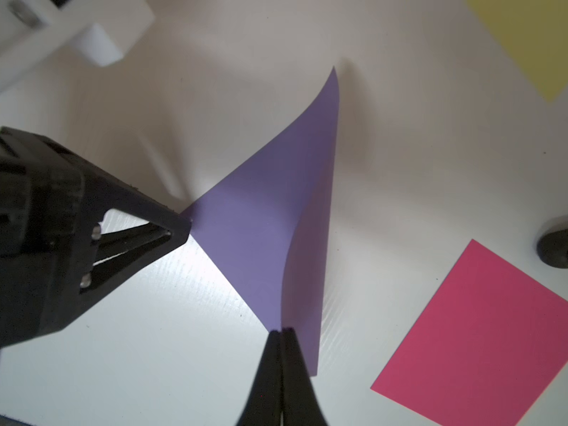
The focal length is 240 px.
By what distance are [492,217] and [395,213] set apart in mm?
79

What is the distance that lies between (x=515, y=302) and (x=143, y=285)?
0.30 meters

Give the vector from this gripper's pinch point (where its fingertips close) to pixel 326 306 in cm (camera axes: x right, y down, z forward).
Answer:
(3.5, 2.1, 9.8)

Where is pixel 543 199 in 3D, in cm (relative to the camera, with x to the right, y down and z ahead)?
(20.3, -1.0, 19.0)

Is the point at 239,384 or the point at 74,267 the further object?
the point at 239,384

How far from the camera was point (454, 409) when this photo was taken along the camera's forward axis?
22.0cm

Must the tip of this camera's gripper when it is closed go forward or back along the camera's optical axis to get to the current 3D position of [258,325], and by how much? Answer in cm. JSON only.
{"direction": "forward", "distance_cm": 9.7}

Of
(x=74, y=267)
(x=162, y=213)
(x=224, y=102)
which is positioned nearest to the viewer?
(x=74, y=267)

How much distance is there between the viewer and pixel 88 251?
10.7 cm

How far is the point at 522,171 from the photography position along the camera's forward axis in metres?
0.18

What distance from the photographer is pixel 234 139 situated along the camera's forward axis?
167 millimetres

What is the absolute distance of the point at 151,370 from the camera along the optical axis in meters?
0.19

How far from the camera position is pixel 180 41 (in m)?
0.15

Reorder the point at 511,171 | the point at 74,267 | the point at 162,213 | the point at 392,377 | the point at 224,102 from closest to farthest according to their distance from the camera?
the point at 74,267
the point at 162,213
the point at 224,102
the point at 511,171
the point at 392,377

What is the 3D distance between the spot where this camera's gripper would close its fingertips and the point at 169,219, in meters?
0.10

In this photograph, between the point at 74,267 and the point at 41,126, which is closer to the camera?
the point at 74,267

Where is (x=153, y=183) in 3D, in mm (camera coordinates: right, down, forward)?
(-93, -20, 168)

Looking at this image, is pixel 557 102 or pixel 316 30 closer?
pixel 316 30

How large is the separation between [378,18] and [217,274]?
0.20 metres

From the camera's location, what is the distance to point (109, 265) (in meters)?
0.13

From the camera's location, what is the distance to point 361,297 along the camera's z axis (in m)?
0.19

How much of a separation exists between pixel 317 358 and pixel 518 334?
17.5 cm

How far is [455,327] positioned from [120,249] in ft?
0.85

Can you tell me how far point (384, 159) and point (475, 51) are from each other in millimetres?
93

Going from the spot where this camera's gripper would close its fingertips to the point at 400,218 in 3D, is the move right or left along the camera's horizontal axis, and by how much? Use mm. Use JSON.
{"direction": "right", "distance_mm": 90}

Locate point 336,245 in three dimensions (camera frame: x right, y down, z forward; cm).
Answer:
(4.0, 2.3, 18.5)

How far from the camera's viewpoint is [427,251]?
0.19m
